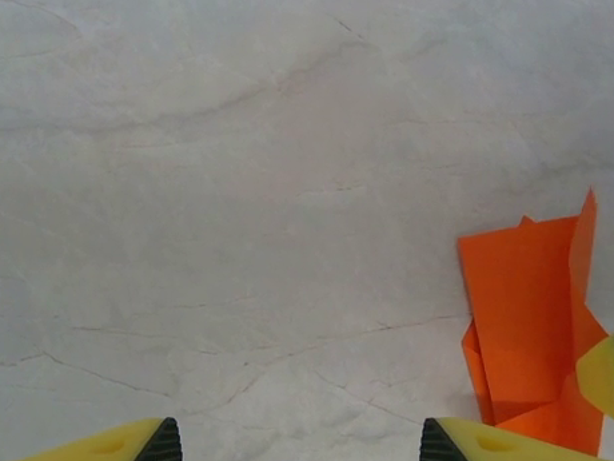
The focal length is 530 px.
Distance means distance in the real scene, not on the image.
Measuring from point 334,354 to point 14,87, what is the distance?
0.719 ft

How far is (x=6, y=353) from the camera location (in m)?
0.229

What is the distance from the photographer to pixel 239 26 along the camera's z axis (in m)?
0.322

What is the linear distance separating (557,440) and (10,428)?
265 mm

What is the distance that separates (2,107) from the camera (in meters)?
0.270

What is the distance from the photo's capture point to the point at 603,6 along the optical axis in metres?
0.403

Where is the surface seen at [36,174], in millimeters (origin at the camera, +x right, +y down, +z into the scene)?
(-137, -28, 261)

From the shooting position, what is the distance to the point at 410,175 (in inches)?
12.19

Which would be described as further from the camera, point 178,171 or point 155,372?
point 178,171

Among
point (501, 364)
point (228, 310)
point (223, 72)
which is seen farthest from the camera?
point (223, 72)

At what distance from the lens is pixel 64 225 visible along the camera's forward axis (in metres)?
0.255

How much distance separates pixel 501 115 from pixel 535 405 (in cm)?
17.9

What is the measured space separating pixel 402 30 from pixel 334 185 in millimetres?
128

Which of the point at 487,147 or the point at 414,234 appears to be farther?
the point at 487,147

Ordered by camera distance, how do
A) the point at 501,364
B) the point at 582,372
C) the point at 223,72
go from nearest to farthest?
the point at 582,372
the point at 501,364
the point at 223,72

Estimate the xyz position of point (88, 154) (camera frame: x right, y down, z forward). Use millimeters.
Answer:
(-114, -40, 271)

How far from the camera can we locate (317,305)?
0.269m

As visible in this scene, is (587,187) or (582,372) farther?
(587,187)

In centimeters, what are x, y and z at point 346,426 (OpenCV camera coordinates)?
(1.9, 9.5, 25.0)

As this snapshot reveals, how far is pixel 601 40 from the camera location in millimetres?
389

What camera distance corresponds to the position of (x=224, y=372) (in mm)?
247

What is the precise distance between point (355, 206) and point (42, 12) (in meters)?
0.209

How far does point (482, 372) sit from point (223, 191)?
0.167m
